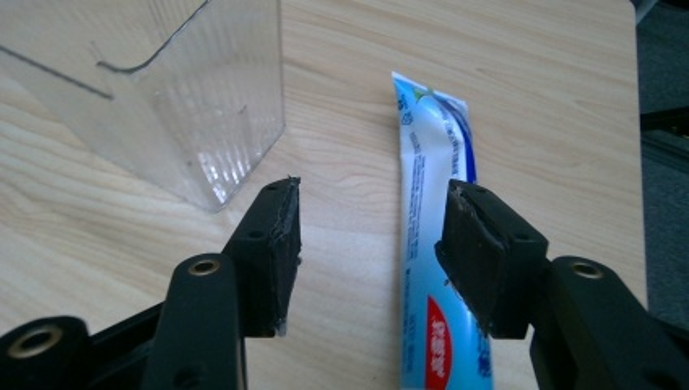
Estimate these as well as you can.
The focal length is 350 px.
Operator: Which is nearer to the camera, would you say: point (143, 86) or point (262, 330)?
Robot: Point (262, 330).
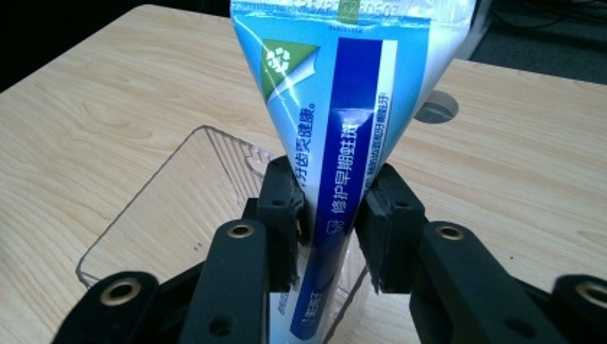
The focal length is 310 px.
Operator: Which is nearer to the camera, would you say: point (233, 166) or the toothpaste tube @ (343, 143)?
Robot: The toothpaste tube @ (343, 143).
